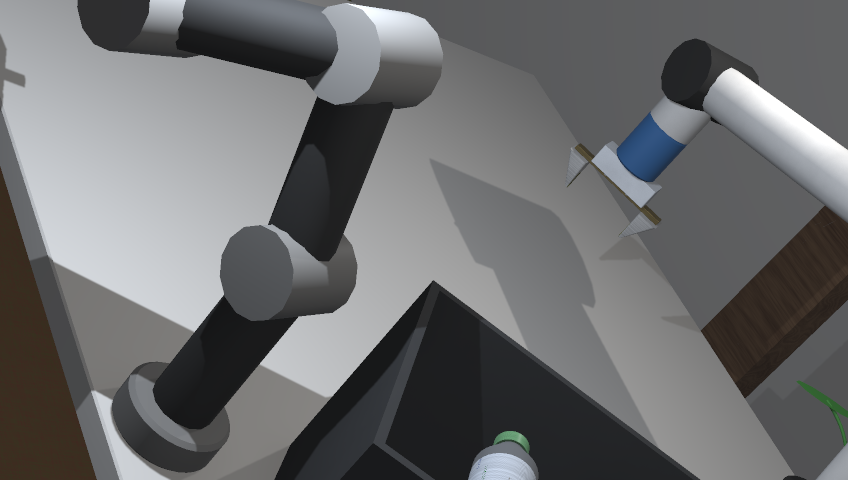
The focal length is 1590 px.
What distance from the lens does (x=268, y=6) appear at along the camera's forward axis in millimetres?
1165

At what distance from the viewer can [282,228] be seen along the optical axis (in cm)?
121.7

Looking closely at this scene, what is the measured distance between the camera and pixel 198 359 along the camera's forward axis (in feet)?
4.171

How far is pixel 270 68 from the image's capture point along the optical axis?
3.873ft

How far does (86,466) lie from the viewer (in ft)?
7.706

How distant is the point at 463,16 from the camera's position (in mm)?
3967

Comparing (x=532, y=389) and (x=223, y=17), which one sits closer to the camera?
(x=223, y=17)

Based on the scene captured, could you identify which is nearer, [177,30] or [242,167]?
[177,30]

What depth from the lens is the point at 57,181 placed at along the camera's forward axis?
1509 mm

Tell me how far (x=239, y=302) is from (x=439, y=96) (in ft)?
3.510

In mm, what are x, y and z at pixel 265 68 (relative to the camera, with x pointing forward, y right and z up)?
(1182, -118, 128)

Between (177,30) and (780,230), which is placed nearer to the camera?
(177,30)

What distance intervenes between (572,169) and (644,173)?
0.303 feet

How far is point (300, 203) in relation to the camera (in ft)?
3.963

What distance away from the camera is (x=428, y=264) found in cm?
185.7

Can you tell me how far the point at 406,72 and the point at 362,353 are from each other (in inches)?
20.11

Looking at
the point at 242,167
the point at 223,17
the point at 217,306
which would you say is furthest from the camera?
the point at 242,167

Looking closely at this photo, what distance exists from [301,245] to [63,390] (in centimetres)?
132.8

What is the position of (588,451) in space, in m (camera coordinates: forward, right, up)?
(1.373, 0.142, -0.183)

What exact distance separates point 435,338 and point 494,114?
1025mm

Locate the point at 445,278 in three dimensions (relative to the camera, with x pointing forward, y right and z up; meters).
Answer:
(1.858, 0.025, -0.045)

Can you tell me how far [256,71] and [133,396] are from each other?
73.8 centimetres

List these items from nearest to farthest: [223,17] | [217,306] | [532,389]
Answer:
[223,17] < [217,306] < [532,389]
